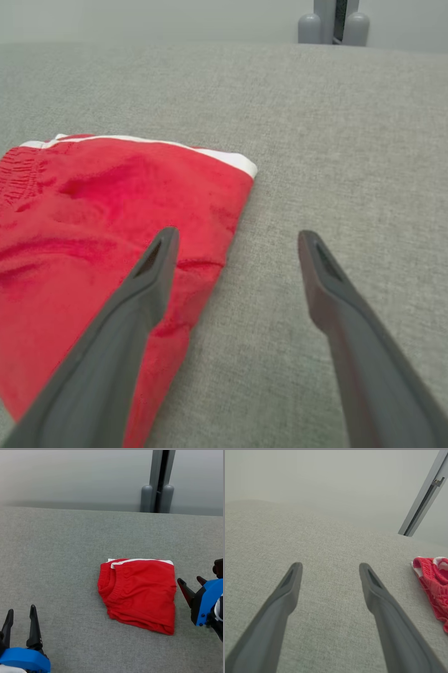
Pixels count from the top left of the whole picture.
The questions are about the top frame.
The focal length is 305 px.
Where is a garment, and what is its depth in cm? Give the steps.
Position in the image: (56, 248)
Edge pixels: (7, 409), (124, 137)
Span in the image = sqrt((124 - 7)^2 + (409 - 137)^2) = 296 px
Physical span: about 14.1 cm
Depth = focal length * physical span / span in the image = 305 * 14.1 / 296 = 14.5 cm
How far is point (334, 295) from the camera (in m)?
0.080
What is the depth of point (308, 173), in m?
0.191
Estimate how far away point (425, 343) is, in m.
0.134
